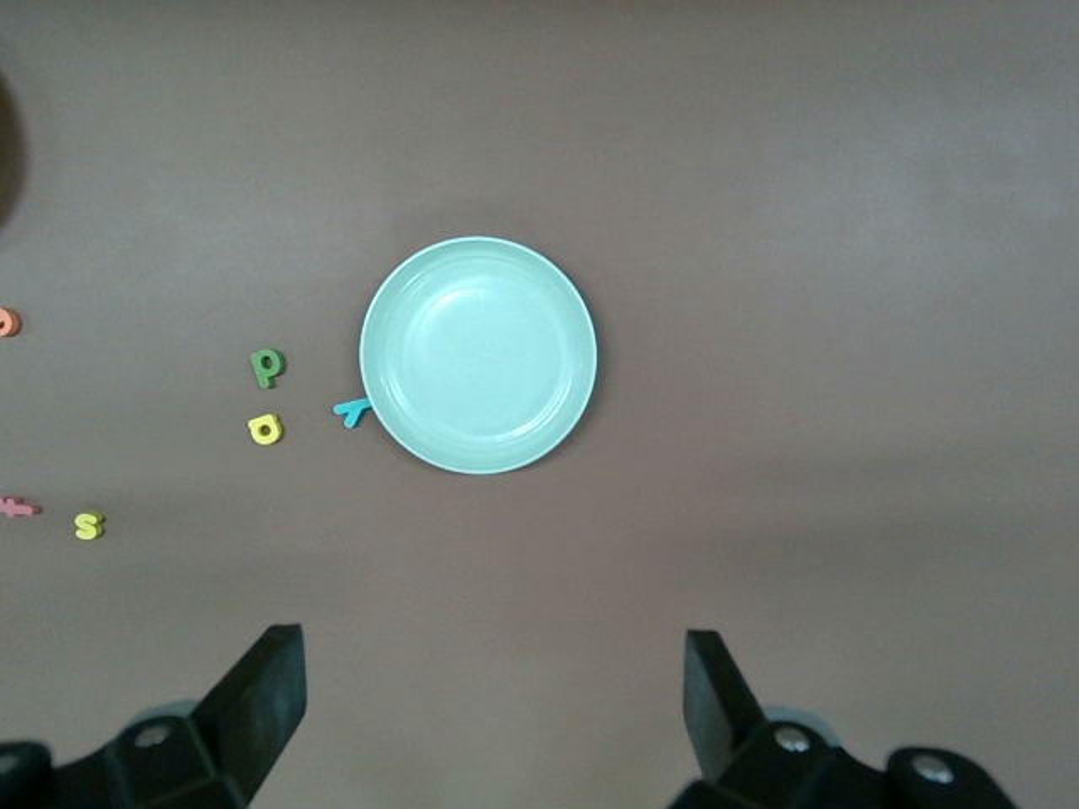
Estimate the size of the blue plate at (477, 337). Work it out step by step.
Physical span ~ 19.7 cm
Edge pixels: (359, 355), (595, 355)
Apparent span = 595 - 359 = 236 px
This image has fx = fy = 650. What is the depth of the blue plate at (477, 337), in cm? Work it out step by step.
Depth = focal length * physical span / apparent span = 650 * 19.7 / 236 = 54.3 cm
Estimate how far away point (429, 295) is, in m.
0.56
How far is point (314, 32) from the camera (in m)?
0.53
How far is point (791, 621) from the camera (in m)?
0.60
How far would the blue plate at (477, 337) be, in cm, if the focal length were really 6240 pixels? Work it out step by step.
Depth = focal length * physical span / apparent span = 6240 * 19.7 / 236 = 520.9 cm
